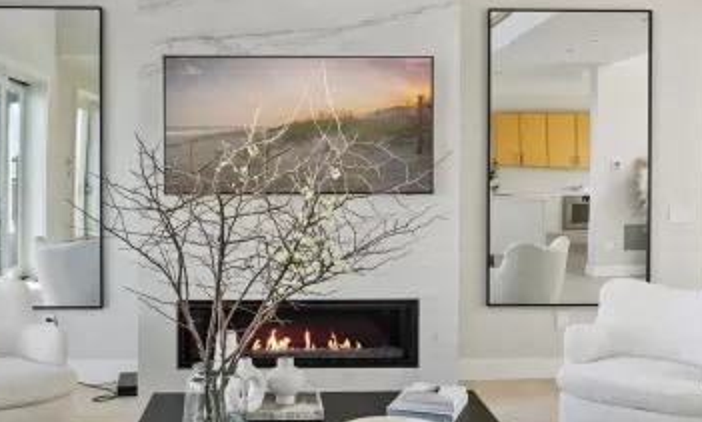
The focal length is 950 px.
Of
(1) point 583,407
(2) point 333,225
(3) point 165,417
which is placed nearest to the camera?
(3) point 165,417

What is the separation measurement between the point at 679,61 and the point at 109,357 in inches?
152

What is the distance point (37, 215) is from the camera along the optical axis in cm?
566

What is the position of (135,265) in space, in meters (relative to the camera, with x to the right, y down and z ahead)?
(-1.21, 0.30, 5.30)

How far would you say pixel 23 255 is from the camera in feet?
18.6

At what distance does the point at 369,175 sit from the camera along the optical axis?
17.1 ft

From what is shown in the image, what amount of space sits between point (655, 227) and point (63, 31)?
3747 millimetres

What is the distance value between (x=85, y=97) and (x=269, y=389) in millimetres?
2746

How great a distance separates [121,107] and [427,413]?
3.12m

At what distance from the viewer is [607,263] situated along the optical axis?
5.84m

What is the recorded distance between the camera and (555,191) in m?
5.74

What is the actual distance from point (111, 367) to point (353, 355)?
152 cm

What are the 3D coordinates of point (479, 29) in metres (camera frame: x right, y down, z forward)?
(0.76, -1.09, 5.71)

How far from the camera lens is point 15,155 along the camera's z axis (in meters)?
5.67

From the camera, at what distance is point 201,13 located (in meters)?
5.09

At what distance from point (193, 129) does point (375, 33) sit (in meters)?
1.12

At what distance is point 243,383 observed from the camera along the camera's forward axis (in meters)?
3.05

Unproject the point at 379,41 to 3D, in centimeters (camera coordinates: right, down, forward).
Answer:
(15, -93, 519)

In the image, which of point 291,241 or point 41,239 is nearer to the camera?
point 291,241

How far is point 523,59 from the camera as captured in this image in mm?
5705

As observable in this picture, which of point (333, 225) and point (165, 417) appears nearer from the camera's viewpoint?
point (165, 417)

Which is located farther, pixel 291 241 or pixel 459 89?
pixel 459 89

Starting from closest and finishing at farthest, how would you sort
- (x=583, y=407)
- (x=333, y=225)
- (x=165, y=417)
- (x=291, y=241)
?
(x=291, y=241), (x=165, y=417), (x=583, y=407), (x=333, y=225)
